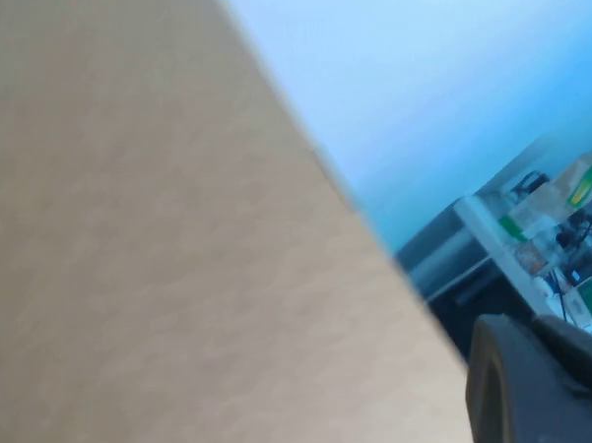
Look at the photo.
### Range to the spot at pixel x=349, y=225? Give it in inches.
13.2 in.

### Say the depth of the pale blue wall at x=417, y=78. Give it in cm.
It's about 68.3 cm away.

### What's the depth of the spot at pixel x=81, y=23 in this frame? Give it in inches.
Approximately 12.3 in.

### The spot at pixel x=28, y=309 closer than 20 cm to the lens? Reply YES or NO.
NO.

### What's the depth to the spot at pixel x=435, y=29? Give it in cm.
The spot at pixel x=435, y=29 sits about 62.2 cm away.

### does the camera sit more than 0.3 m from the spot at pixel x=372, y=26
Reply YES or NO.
YES.

